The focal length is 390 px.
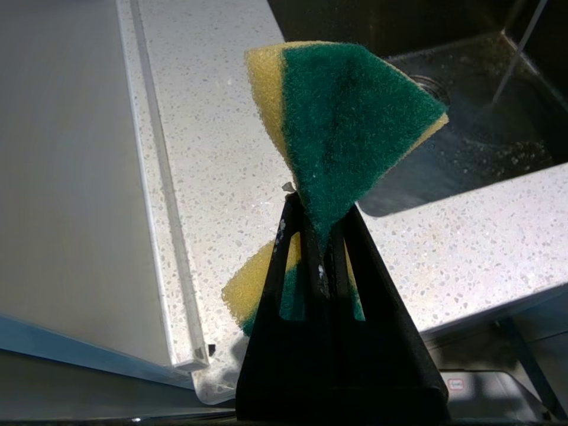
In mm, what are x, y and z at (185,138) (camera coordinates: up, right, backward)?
(73, -97, -380)

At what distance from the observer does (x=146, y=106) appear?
15.41 inches

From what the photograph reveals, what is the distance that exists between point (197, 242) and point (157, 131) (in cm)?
12.9

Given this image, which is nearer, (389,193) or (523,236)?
(523,236)

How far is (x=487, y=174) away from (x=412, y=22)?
292mm

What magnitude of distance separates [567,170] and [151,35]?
1.524 feet

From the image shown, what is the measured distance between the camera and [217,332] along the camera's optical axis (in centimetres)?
29.2

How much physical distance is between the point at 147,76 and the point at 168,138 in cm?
8.9

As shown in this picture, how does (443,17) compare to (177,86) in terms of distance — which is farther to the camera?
(443,17)

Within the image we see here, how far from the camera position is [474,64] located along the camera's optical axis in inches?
27.75

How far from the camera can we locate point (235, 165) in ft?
1.20

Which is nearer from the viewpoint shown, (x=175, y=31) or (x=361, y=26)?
(x=175, y=31)

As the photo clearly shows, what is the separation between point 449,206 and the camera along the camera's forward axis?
1.115ft

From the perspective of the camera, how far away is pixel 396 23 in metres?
0.66

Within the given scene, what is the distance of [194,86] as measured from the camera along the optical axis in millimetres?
417

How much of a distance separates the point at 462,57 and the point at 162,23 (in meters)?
0.54

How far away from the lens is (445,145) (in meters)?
0.63

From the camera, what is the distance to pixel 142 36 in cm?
44.9

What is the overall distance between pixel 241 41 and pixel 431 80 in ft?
1.30

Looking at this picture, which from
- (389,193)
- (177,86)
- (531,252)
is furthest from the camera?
(389,193)

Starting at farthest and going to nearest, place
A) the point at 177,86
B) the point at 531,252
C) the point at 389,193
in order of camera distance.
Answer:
the point at 389,193, the point at 177,86, the point at 531,252

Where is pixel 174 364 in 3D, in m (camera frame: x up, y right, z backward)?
(-0.107, -0.077, -0.268)

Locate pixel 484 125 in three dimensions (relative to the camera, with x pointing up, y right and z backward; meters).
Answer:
(0.146, 0.336, -0.644)
